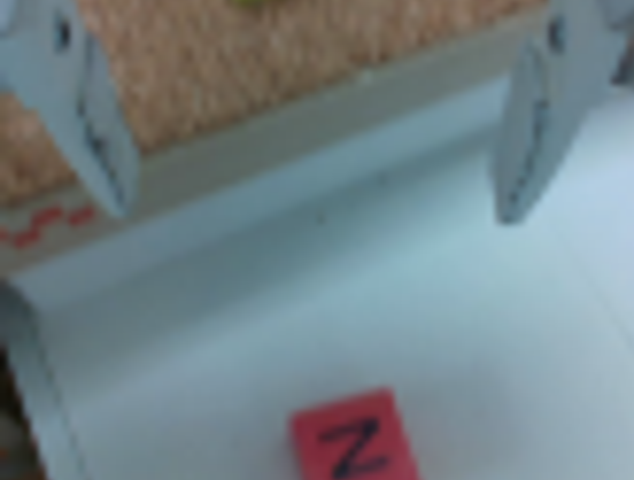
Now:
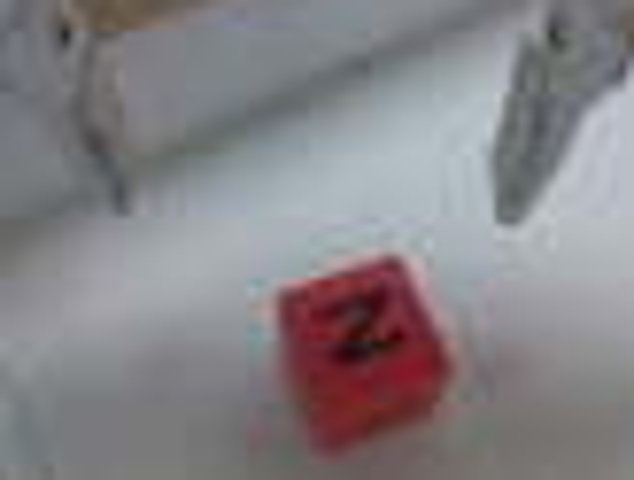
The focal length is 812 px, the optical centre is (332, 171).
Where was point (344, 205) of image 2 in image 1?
[351, 311]
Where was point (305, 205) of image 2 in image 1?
[319, 308]
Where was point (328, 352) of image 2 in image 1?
[327, 468]
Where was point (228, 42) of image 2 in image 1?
[267, 182]
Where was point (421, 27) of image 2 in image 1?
[432, 146]
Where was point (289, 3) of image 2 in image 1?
[321, 153]
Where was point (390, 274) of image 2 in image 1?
[382, 407]
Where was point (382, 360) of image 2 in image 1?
[368, 479]
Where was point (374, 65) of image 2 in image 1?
[389, 179]
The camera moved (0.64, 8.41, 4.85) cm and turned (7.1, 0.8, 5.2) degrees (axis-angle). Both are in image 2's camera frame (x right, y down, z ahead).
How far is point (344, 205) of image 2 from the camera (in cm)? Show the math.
In image 1: (351, 311)
Lens distortion: small
Without the rotation = (351, 311) rotated by (-7.1, -0.8, -5.2) degrees = (358, 415)
Disparity in y = 415 − 205 = 210 px
Pixels from centre = 415 − 171 = 244 px
Depth = (focal length × move down − pixels from centre × move ahead) / disparity = (812 × 8.41 − 244 × 4.85) / 210 = (6828.92 − 1183.4) / 210 = 5645.52 / 210 = 26.9 cm
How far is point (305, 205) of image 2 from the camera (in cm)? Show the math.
In image 1: (319, 308)
Lens distortion: small
Without the rotation = (319, 308) rotated by (-7.1, -0.8, -5.2) degrees = (325, 415)
Disparity in y = 415 − 205 = 210 px
Pixels from centre = 415 − 171 = 244 px
Depth = (focal length × move down − pixels from centre × move ahead) / disparity = (812 × 8.41 − 244 × 4.85) / 210 = (6828.92 − 1183.4) / 210 = 5645.52 / 210 = 26.9 cm
